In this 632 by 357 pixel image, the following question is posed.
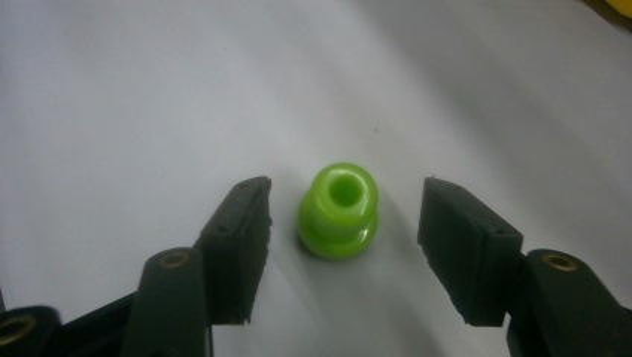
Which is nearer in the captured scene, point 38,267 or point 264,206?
point 264,206

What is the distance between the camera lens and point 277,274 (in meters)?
0.110

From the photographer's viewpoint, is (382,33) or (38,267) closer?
(38,267)

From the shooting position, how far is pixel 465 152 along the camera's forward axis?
126 millimetres

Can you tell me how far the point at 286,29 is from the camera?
0.479ft

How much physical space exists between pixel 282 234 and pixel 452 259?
58 mm

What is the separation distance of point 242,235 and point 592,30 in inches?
7.12

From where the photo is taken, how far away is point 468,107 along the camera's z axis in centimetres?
13.2

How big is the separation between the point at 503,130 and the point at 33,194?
0.182 meters

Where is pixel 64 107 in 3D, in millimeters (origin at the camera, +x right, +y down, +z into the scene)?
(-103, -29, 131)

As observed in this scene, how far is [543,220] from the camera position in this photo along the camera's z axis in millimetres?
116

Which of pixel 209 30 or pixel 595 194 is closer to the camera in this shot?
pixel 595 194

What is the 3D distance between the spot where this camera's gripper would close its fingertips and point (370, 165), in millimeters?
20

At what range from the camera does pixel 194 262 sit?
0.061m

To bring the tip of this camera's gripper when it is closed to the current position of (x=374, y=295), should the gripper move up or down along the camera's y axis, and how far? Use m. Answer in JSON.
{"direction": "down", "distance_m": 0.032}

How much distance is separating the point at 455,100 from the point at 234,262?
112mm

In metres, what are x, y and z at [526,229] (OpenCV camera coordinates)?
(0.076, 0.018, 0.115)

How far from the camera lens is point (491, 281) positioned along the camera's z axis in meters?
0.068

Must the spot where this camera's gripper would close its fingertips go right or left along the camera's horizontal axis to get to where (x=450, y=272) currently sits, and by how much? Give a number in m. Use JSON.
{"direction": "right", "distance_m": 0.024}

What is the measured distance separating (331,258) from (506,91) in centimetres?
10.2

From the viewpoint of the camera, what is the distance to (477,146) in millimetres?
126

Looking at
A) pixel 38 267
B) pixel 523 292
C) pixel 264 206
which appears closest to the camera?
pixel 523 292

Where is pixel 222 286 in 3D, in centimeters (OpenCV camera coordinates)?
(-1.9, 2.2, 6.6)

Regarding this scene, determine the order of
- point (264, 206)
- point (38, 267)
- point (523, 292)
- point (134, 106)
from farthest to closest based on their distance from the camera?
point (134, 106), point (38, 267), point (264, 206), point (523, 292)

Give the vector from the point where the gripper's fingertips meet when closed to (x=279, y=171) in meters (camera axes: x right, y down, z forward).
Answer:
(-0.022, -0.009, 0.010)

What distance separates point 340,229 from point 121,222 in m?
0.084

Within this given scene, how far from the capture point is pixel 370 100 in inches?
5.24
